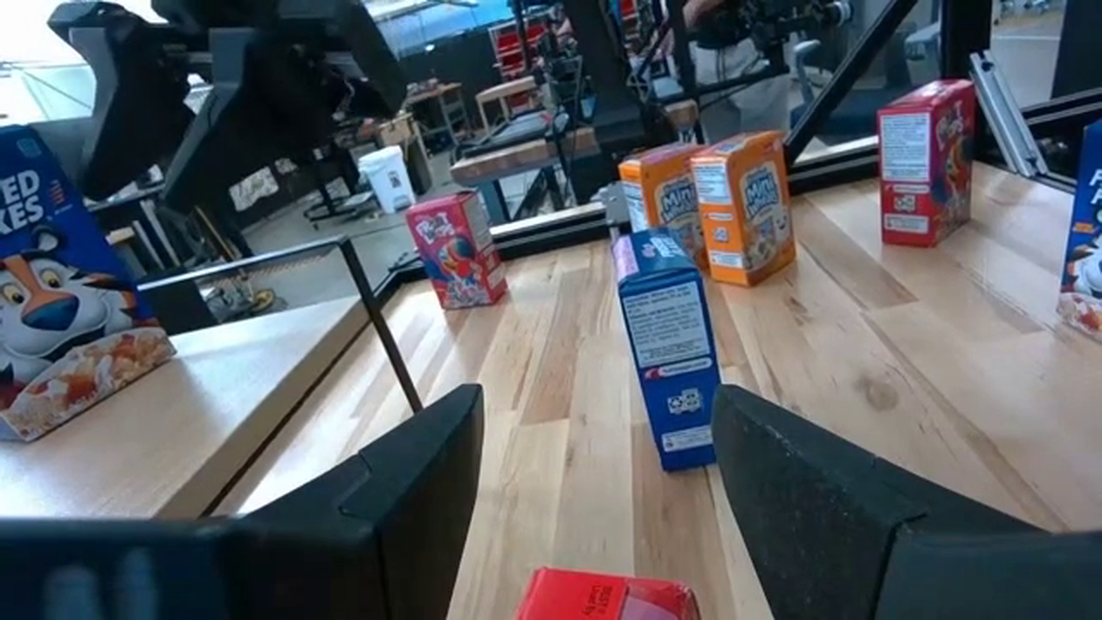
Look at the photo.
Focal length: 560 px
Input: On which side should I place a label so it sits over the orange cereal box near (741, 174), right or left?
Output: right
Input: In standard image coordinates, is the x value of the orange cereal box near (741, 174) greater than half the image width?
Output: yes
